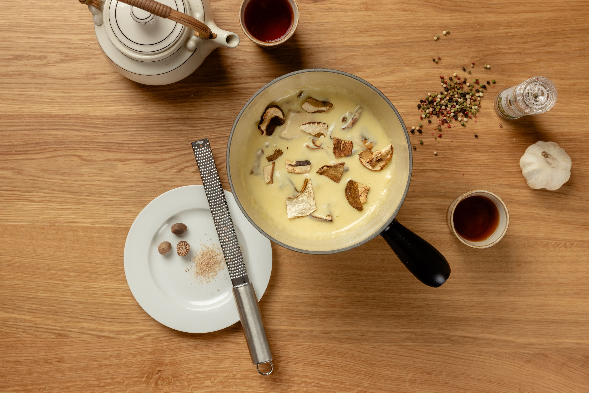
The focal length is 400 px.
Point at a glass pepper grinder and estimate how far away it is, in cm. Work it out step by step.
Location: (526, 98)
Edges: (495, 109), (555, 89)
Size in pixels = √((555 - 495)² + (109 - 89)²) = 63 px
Actual size ≈ 8.3 cm
Depth = focal length · actual size / size in pixels = 400 · 8.3 / 63 = 52.7 cm
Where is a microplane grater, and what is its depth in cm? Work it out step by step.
Location: (233, 258)
Edges: (201, 140), (266, 375)
Size in pixels = √((266 - 201)² + (375 - 140)²) = 244 px
Actual size ≈ 32.6 cm
Depth = focal length · actual size / size in pixels = 400 · 32.6 / 244 = 53.4 cm
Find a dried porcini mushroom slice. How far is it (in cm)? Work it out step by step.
Location: (301, 202)
Edges: (291, 218), (310, 181)
Size in pixels = √((310 - 291)² + (218 - 181)²) = 42 px
Actual size ≈ 5.2 cm
Depth = focal length · actual size / size in pixels = 400 · 5.2 / 42 = 49.5 cm
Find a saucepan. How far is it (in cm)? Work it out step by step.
Location: (379, 218)
Edges: (257, 93), (444, 280)
Size in pixels = √((444 - 257)² + (280 - 93)²) = 264 px
Actual size ≈ 31.5 cm
Depth = focal length · actual size / size in pixels = 400 · 31.5 / 264 = 47.7 cm
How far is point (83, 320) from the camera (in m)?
0.58
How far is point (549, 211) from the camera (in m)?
0.57
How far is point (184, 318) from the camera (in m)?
0.55
